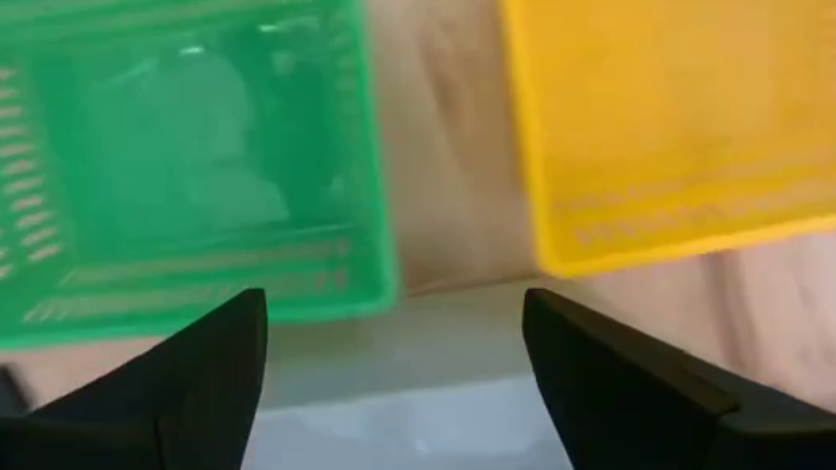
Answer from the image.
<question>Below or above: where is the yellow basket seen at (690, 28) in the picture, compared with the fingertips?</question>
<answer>above</answer>
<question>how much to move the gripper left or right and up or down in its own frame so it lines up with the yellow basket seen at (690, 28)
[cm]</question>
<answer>11.2 to the right, 5.5 up</answer>
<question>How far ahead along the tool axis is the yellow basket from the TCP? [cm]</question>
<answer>10.3</answer>
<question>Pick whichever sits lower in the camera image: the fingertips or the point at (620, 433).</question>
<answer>the point at (620, 433)</answer>
